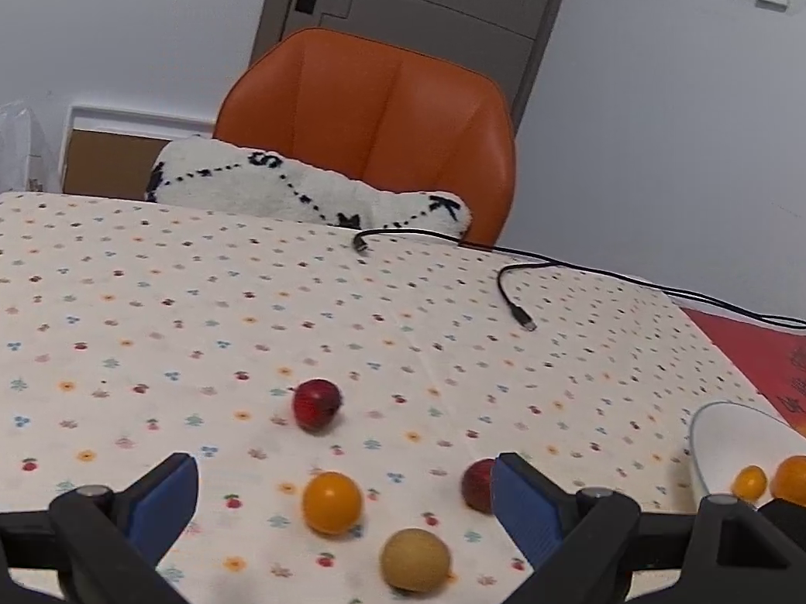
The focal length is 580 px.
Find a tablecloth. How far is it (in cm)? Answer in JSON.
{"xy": [59, 351], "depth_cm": 27.6}
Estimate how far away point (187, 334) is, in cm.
32.2
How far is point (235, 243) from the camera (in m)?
0.439
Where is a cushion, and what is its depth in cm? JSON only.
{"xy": [291, 189], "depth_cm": 80.9}
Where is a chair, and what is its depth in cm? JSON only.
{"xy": [375, 119], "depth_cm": 90.5}
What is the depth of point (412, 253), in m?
0.515
